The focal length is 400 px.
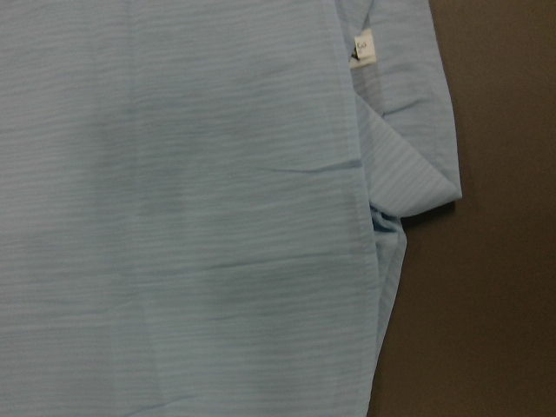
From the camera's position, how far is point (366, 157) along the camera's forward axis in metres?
0.257

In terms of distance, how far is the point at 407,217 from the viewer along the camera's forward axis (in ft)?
0.836

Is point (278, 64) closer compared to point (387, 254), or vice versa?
point (387, 254)

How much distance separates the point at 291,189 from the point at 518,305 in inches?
6.02

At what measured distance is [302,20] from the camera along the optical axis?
27.5 cm

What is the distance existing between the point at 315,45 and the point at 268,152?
8.0 centimetres

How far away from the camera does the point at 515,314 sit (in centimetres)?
23.7

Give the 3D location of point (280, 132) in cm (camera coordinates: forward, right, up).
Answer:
(26.7, 0.1, 5.0)

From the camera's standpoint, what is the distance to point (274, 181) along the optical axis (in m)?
0.264

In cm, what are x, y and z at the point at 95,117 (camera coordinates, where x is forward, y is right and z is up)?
(28.5, -13.0, 6.4)

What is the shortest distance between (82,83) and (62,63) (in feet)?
0.077

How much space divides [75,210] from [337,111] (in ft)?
0.628

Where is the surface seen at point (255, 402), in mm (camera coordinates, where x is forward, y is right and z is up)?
(246, -14, -120)

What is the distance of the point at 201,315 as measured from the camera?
25.7cm

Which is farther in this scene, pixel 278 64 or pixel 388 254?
pixel 278 64

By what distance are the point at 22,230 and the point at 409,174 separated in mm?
265

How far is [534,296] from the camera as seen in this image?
0.238 m

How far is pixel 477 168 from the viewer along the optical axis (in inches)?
9.92

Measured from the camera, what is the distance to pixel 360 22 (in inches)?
10.65

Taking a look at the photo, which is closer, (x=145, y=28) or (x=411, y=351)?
(x=411, y=351)

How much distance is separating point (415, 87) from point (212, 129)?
0.449ft
